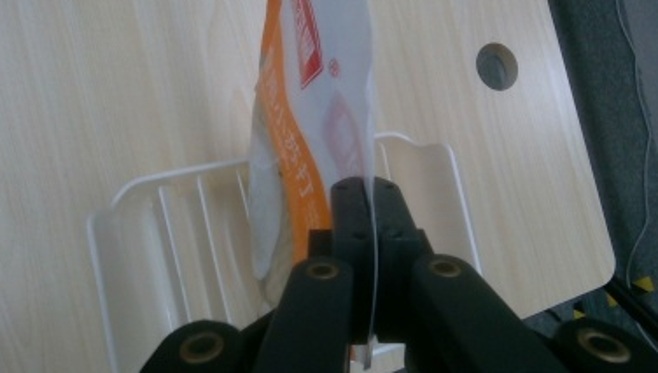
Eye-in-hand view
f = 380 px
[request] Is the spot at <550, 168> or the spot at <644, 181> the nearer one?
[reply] spot at <550, 168>
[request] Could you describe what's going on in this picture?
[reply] A black gripper is holding a plastic packet with white and orange printing above a white, ridged tray. The tray sits on a light wood-grain table with a round hole near one corner. Dark carpet with a cable on it shows at the right.
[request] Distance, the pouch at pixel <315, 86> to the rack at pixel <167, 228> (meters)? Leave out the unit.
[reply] 0.23
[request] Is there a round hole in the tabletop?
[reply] Yes, there is a round hole in the tabletop.
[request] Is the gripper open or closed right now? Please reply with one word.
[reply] Closed
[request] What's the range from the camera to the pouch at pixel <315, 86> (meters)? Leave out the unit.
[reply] 0.12
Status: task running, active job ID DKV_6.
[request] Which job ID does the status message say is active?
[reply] DKV_6
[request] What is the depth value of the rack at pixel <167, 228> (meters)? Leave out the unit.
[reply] 0.30
